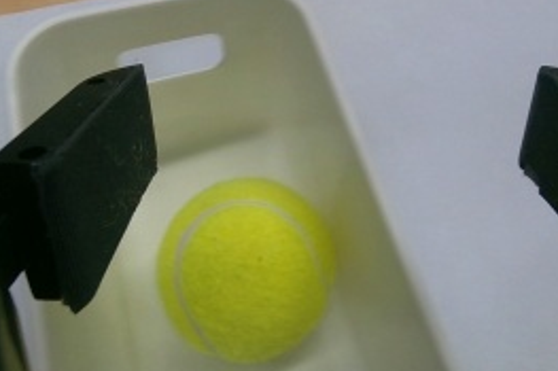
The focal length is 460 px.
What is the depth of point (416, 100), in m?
0.266
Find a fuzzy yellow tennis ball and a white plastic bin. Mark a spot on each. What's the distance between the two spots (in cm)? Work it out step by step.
Fuzzy yellow tennis ball: pixel (242, 268), depth ≈ 14.8 cm
White plastic bin: pixel (327, 132), depth ≈ 16.2 cm
Gap across the image ≈ 5.2 cm
Depth gap = 16.2 - 14.8 = 1.4 cm
Total distance = √(gap across the image² + depth gap²) = √(5.2² + 1.4²) = 5.4 cm
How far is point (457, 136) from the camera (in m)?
0.256
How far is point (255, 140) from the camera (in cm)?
23.6
